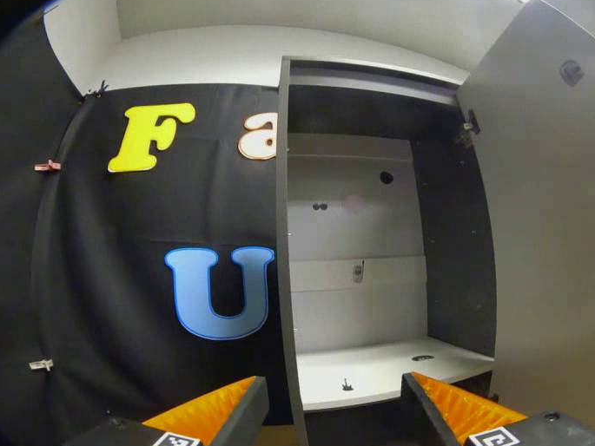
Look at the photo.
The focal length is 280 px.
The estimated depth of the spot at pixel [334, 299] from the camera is 61 cm.
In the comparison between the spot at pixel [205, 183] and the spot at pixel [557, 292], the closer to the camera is the spot at pixel [557, 292].
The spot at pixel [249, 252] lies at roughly 80 cm from the camera.
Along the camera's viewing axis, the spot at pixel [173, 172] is 82 cm out.
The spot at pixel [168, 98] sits 88 cm from the camera.
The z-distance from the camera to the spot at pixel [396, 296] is 63 cm.
